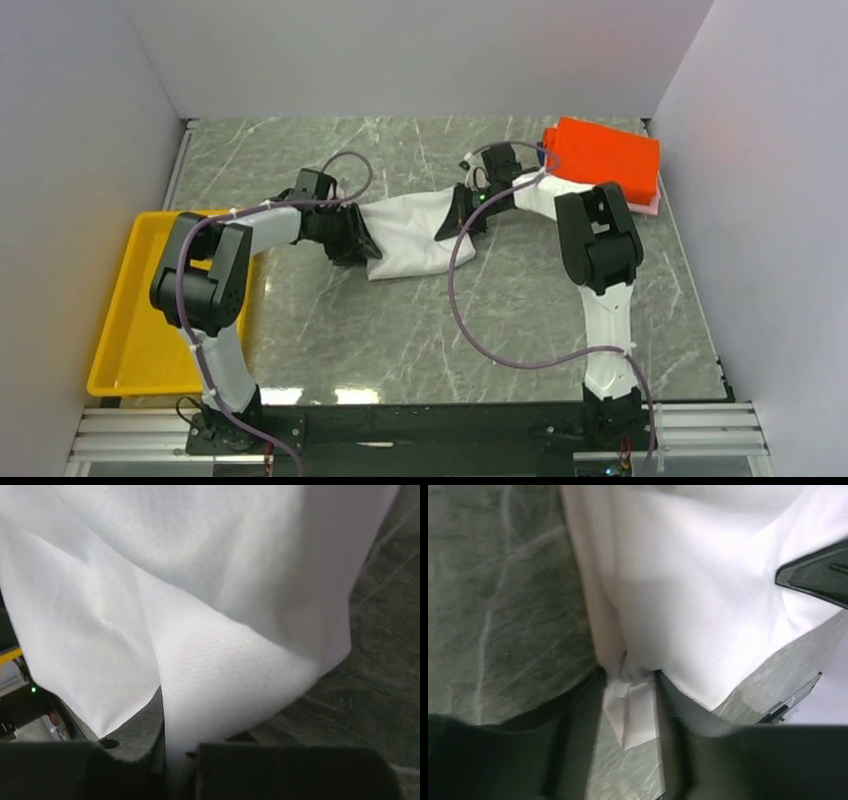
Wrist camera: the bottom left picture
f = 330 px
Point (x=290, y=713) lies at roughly 4.7 in from the camera.
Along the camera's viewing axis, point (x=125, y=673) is 6.4 in out.
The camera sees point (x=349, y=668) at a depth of 3.7 in.
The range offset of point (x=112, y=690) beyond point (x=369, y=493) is 4.0 in.
